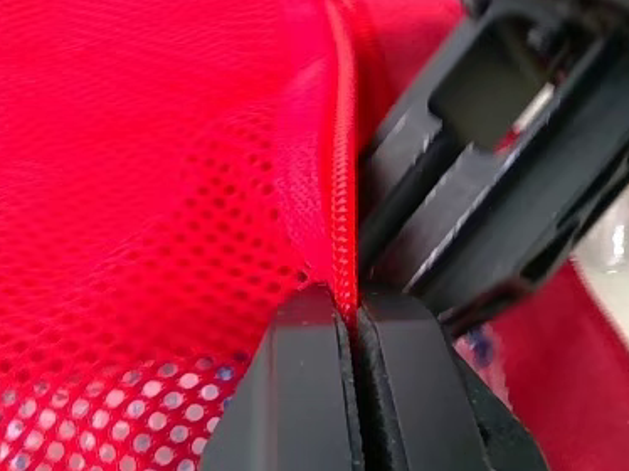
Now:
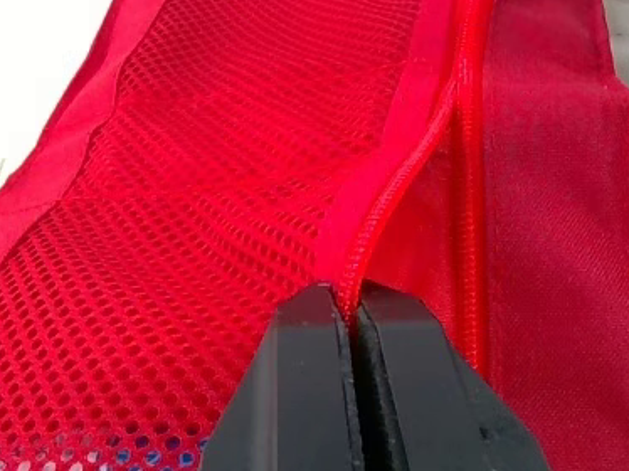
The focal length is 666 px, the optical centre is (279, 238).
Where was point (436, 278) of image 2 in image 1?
hidden
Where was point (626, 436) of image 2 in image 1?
out of view
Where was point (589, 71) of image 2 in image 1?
hidden
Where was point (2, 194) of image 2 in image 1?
out of view
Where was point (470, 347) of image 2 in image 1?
hidden
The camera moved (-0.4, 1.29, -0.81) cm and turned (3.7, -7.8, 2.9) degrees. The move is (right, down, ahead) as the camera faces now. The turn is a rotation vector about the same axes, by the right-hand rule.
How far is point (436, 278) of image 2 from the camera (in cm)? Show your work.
Match in image 1: hidden, so can't triangulate
Depth by eye ≈ 11.9 cm
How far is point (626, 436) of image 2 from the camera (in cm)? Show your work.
Match in image 1: out of view, so can't triangulate
Depth by eye ≈ 11.4 cm
